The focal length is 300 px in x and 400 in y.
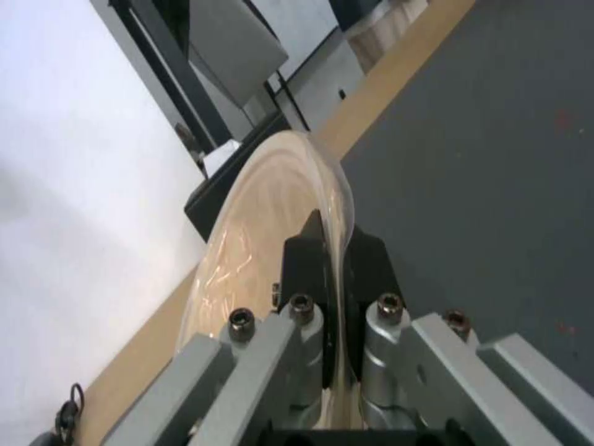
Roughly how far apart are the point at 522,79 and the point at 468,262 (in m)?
0.18

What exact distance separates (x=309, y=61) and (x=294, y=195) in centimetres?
268.4

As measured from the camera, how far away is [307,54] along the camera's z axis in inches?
98.61

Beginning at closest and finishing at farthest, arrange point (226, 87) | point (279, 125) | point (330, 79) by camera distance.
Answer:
1. point (279, 125)
2. point (226, 87)
3. point (330, 79)

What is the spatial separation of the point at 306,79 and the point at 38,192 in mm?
2379

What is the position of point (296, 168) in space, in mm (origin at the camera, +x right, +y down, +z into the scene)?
(1, -25, 173)

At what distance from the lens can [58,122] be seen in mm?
553

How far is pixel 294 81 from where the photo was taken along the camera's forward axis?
263.5 cm

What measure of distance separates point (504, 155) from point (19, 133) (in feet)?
2.42

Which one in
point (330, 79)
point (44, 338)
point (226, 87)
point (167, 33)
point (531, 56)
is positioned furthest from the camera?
point (330, 79)

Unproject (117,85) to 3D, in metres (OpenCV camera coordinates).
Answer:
(-0.346, -0.205, 0.574)

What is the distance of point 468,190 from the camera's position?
22.4 cm

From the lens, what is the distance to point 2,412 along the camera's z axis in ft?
1.95

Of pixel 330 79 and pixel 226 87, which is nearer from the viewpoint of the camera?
pixel 226 87

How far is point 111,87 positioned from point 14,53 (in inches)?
5.88

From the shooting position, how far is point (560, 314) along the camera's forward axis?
0.13 meters

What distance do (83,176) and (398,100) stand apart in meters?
0.59

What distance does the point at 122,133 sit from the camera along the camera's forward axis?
0.59 m

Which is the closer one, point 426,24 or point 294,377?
point 294,377

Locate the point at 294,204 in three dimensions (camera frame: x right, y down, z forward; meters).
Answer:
(-0.001, -0.010, 0.184)

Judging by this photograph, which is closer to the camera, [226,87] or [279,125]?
[279,125]

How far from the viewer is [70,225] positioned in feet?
1.92

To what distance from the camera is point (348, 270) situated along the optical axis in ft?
0.37
